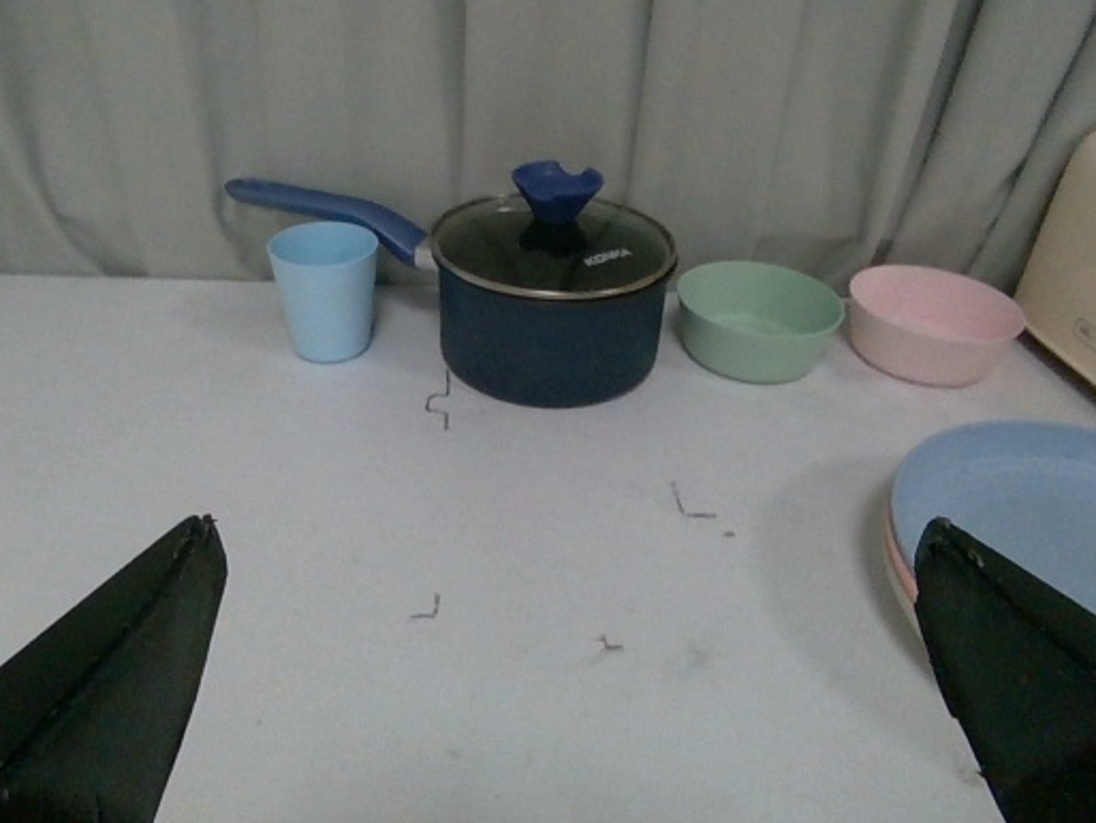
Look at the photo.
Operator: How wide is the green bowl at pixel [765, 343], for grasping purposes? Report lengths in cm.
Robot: 11.3
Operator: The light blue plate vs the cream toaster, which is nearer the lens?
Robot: light blue plate
